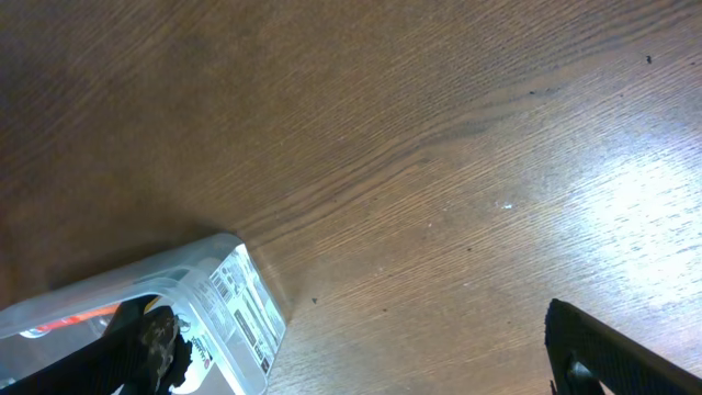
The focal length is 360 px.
the container at pixel x=203, y=278 distance along gripper axis: 12.3 centimetres
the container at pixel x=203, y=278 sideways correction: 9.9 centimetres left
